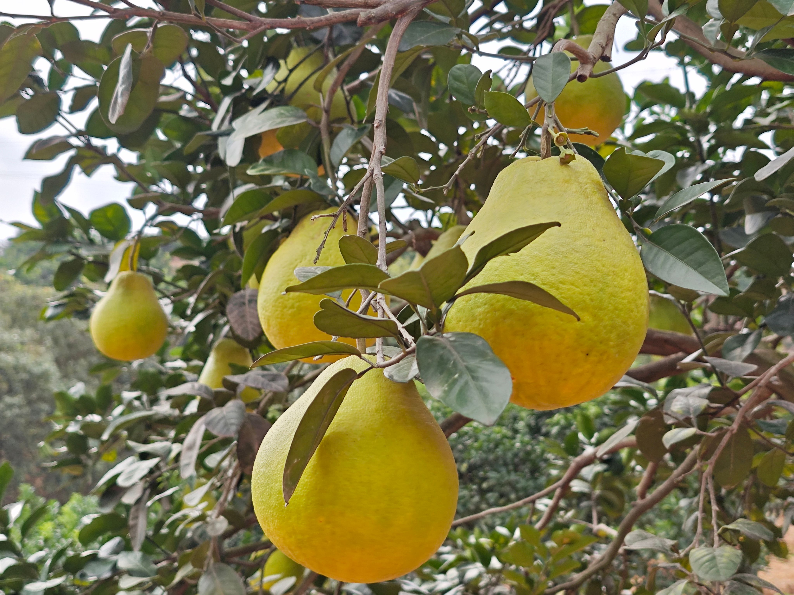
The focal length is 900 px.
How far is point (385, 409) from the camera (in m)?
0.678
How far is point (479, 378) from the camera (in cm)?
56.3
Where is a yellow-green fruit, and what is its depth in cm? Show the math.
Position in the image: (564, 274)
Edge pixels: (542, 159), (571, 405)
Size in the image = sqrt((571 - 542)**2 + (405 - 159)**2) = 248 px
Physical size ~ 18.1 cm
Distance from the camera = focal length * physical size / size in the image = 900 * 18.1 / 248 = 65.7 cm
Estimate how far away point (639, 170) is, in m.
0.724
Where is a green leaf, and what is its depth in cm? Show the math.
Position in the image: (314, 427)
Edge pixels: (284, 501), (344, 368)
Size in the image = sqrt((344 - 284)**2 + (501 - 368)**2) = 146 px
Physical size ~ 10.2 cm
Distance from the camera = focal length * physical size / size in the image = 900 * 10.2 / 146 = 62.9 cm
